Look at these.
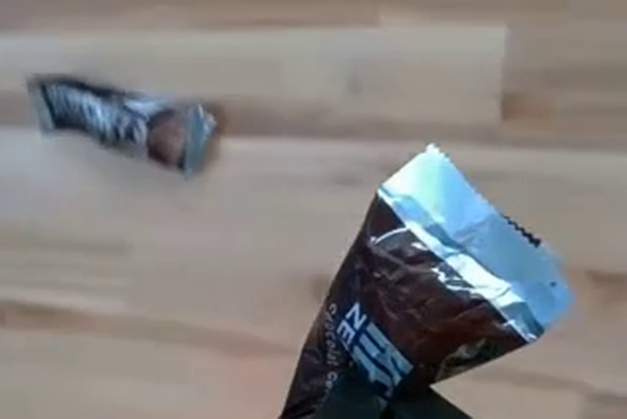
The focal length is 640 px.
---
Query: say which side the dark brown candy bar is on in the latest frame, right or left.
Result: Left.
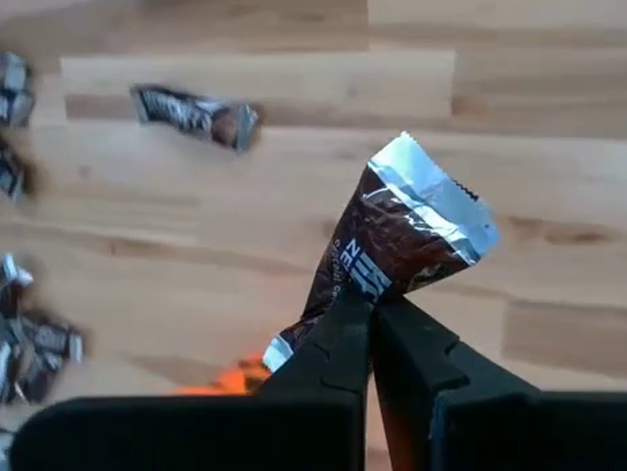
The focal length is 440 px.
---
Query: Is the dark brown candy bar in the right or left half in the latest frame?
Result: Left.
